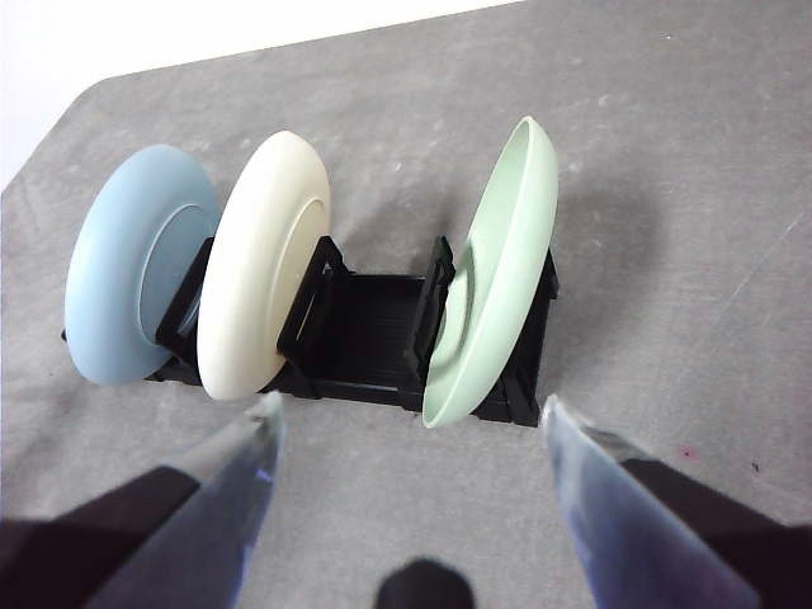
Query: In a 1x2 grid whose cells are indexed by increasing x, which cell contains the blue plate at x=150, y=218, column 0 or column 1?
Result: column 0
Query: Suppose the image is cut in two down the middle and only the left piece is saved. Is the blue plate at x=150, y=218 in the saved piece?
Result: yes
